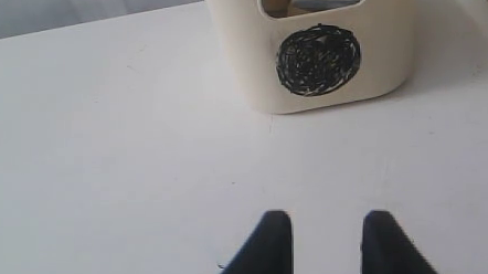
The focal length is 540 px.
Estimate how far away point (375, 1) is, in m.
0.408
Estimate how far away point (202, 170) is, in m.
0.429
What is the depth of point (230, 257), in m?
0.094
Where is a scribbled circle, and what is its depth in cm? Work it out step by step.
Location: (319, 56)
Edge pixels: (278, 73), (359, 47)
Size in the image = sqrt((359 - 278)^2 + (73 - 47)^2) = 85 px
Physical size ≈ 6.8 cm
Depth = focal length * physical size / size in the image = 540 * 6.8 / 85 = 43.2 cm
